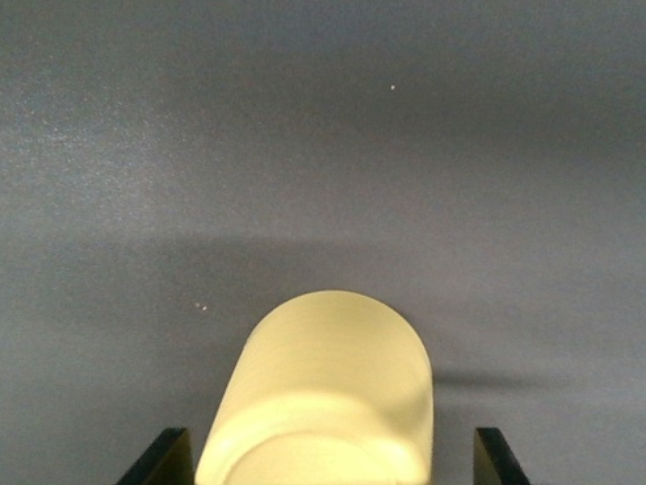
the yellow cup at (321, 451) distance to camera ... 4.4 inches
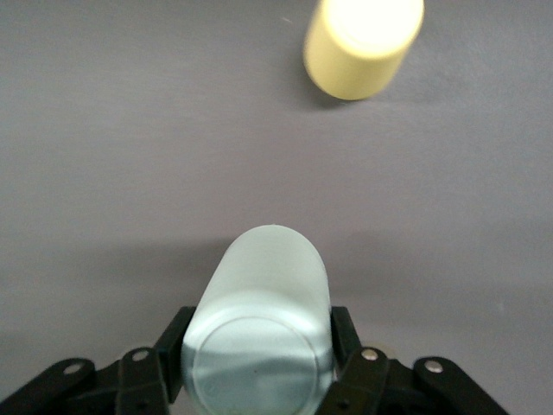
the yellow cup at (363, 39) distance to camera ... 7.5 inches
